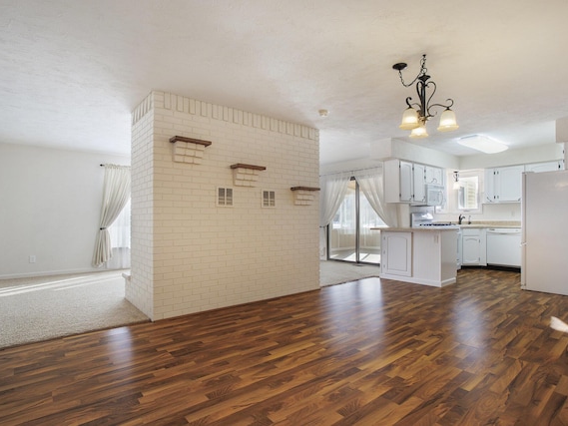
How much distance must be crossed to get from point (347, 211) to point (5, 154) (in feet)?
23.7

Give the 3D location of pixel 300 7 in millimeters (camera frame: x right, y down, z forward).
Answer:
(118, -1427, 2254)

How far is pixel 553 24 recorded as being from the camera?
2.46 m

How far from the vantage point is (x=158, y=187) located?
374cm

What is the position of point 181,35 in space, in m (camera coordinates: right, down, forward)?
(-0.83, -1.43, 2.61)

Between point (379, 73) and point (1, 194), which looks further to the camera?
point (1, 194)

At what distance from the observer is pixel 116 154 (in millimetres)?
7116

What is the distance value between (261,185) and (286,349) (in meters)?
2.43

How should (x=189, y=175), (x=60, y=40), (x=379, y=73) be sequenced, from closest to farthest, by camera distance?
(x=60, y=40), (x=379, y=73), (x=189, y=175)

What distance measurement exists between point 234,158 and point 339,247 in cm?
489

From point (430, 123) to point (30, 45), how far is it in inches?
195

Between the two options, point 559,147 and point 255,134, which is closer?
point 255,134

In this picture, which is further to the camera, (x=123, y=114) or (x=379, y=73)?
(x=123, y=114)

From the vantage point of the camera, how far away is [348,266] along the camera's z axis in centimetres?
742

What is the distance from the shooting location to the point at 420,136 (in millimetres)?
3041

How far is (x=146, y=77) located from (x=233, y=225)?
202 centimetres

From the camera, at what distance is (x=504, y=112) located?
4461 millimetres

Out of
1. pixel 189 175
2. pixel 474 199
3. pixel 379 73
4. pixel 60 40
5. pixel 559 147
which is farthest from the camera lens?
pixel 474 199

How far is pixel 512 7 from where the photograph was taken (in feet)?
7.40

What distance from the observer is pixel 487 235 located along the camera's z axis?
23.1 ft

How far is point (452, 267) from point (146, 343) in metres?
5.04

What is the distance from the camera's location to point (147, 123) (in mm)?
3890

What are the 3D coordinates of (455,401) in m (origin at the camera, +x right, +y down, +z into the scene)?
(1.08, 1.18, 2.03)
